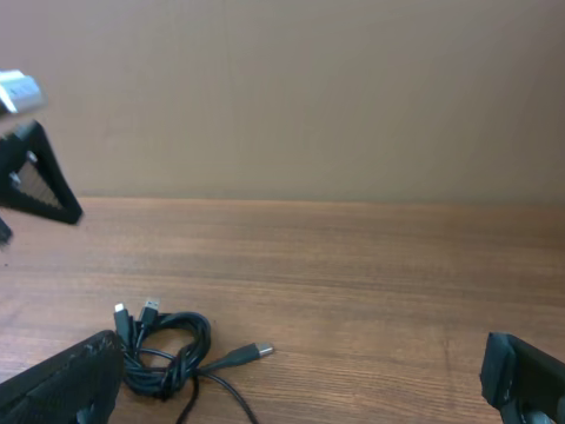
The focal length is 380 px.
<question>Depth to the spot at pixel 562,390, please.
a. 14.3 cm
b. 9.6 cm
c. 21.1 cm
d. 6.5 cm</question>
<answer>d</answer>
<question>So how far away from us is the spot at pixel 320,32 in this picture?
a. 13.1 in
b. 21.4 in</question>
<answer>b</answer>
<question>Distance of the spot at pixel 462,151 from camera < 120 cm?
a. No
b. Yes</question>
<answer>b</answer>
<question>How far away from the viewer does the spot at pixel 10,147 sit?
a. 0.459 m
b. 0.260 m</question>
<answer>b</answer>
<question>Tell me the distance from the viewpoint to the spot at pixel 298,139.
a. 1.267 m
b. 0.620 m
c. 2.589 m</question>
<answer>b</answer>
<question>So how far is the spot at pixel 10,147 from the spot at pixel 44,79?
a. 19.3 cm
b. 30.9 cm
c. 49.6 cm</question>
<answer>c</answer>
